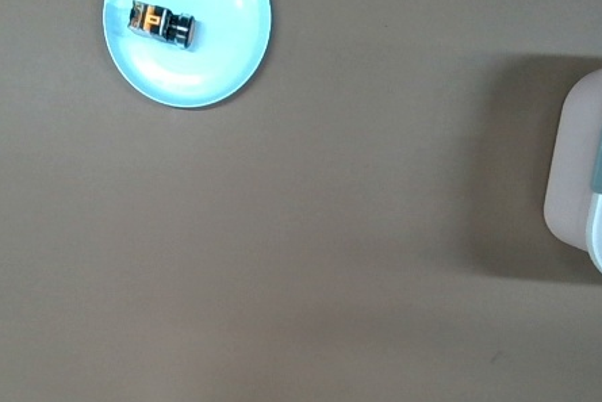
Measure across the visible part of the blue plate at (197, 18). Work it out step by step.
Physical size ≈ 18.5 cm
Edge pixels: (103, 18), (271, 18)
Size in pixels = 271 - 103 = 168 px
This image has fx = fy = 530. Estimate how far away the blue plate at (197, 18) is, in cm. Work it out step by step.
Depth = focal length * physical size / size in pixels = 530 * 18.5 / 168 = 58.4 cm
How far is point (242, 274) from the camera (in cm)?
64.8
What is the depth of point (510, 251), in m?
0.63
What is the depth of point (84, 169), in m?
0.63
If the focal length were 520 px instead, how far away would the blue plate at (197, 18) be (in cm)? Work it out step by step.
Depth = focal length * physical size / size in pixels = 520 * 18.5 / 168 = 57.3 cm
